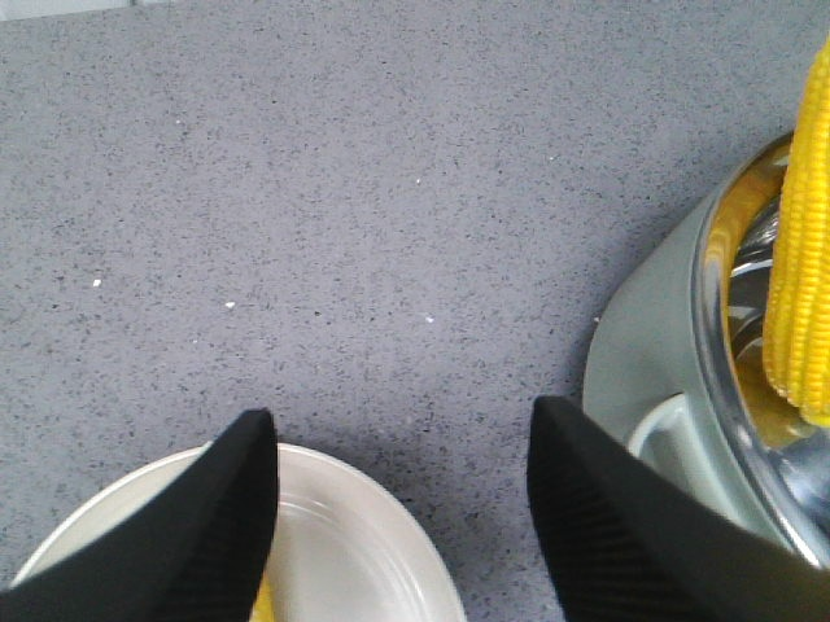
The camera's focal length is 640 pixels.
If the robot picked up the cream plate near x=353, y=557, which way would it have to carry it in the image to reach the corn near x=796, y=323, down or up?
Up.

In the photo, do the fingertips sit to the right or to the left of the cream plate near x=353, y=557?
Right.

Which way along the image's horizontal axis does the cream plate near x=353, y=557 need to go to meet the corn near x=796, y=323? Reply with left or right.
Right.

